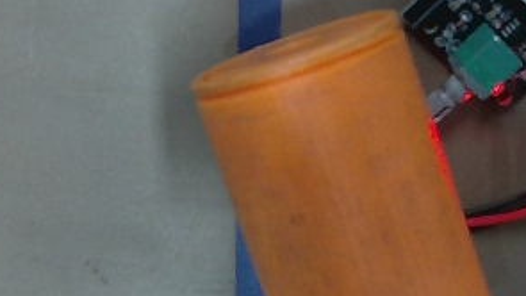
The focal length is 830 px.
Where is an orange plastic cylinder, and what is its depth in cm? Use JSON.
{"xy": [316, 116], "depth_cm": 15.9}
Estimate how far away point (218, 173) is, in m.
0.208
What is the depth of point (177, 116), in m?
0.204
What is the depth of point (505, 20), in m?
0.194
